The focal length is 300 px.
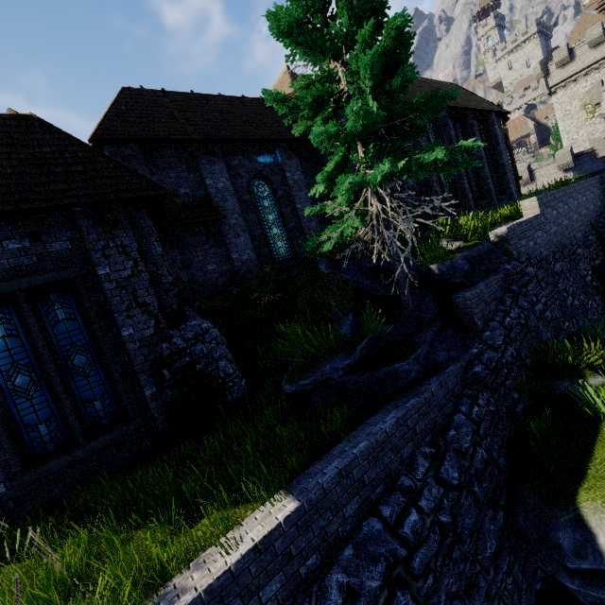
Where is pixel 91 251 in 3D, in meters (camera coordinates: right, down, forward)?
(-4.78, -1.14, 6.84)

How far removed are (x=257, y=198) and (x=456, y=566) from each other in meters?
12.8

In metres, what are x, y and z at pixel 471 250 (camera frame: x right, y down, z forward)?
(4.73, -1.47, 8.48)

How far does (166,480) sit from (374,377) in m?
4.24

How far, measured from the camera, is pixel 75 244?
6848mm

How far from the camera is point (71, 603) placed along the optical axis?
11.8 feet

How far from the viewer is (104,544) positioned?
4371 mm

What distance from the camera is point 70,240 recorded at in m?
6.81

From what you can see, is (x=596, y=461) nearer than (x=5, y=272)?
Yes

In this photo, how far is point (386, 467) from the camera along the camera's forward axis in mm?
5184

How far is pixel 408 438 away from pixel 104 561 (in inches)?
201

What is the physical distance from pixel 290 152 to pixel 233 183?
11.3 ft

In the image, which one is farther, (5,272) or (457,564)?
(5,272)

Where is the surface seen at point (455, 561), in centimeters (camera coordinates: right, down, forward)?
(245, 416, 486)

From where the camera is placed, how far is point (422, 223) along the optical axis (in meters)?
14.5

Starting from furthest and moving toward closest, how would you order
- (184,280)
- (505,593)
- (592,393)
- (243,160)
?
(243,160), (184,280), (592,393), (505,593)

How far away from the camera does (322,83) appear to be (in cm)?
786

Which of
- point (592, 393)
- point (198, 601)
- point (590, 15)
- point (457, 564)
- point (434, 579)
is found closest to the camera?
point (198, 601)

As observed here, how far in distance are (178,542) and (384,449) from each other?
11.0 ft

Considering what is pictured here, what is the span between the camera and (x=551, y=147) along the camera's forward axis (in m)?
51.6

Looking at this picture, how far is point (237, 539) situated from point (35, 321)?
5883mm

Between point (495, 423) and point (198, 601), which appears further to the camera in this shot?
point (495, 423)

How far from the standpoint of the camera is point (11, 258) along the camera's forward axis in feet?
20.4
